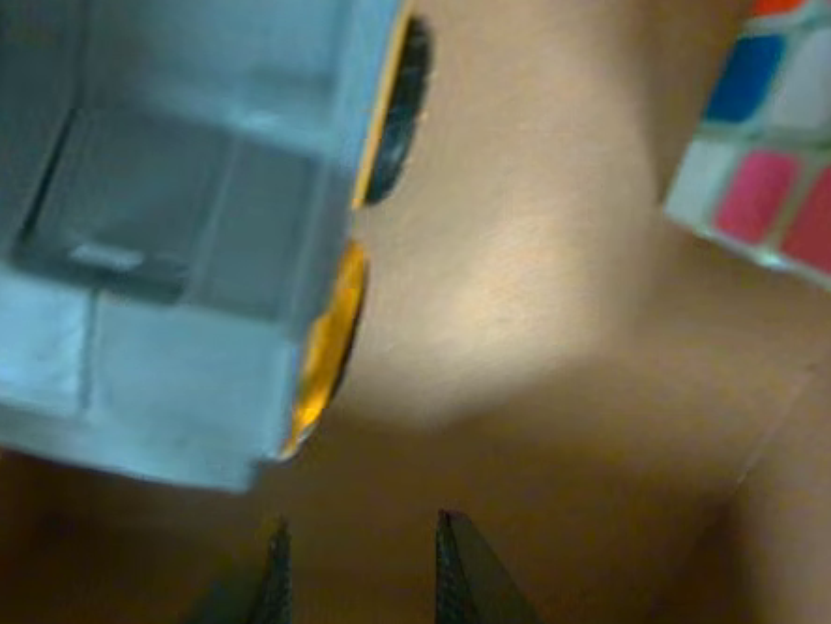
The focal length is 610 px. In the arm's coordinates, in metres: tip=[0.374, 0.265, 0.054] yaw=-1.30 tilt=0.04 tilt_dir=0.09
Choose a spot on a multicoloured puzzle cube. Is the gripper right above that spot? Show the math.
Multicoloured puzzle cube: pixel (811, 186)
Where the gripper would land: (345, 373)
Offset right in the image ≈ 0.072 m
Offset up in the image ≈ 0.053 m
Image right, in the arm's axes = (cos(yaw), sin(yaw)) = (cos(-1.30), sin(-1.30)) = (0.267, -0.964)
Image up, in the arm's axes = (-sin(yaw), cos(yaw)) = (0.964, 0.267)
Move = offset right × image right + offset up × image up = 0.072 × (0.267, -0.964) + 0.053 × (0.964, 0.267) = (0.070, -0.055) m
Goal = tip + move = (0.374, 0.265) + (0.070, -0.055) = (0.444, 0.210) m
Length of the move = √(0.070² + (-0.055)²) = 0.089 m
Lined up (within 0.02 m)? 0.089 ≥ 0.02, so no
